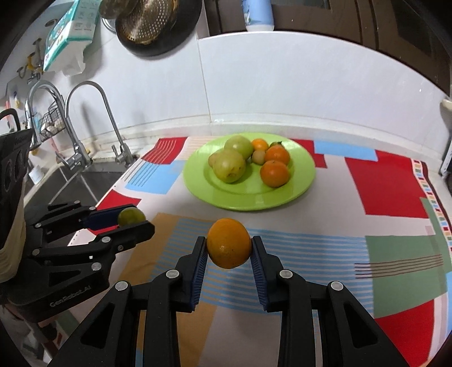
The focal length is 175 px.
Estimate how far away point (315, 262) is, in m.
0.163
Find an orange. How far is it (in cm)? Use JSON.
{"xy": [229, 243], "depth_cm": 10.0}
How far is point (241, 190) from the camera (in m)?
0.256
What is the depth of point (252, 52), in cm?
25.4
